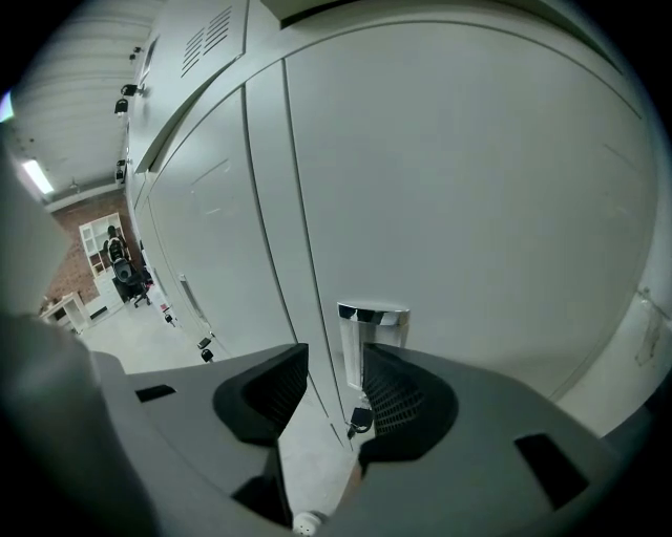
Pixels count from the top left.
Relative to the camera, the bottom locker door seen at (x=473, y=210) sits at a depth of 5 centimeters.
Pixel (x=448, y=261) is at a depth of 6 centimeters.
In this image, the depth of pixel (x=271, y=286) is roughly 11 centimeters.
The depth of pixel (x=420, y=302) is 7 centimeters.
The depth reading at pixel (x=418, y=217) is 6 centimeters.
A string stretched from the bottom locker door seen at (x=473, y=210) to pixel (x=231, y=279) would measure 17 centimeters.
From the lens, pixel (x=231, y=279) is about 13 centimeters away.
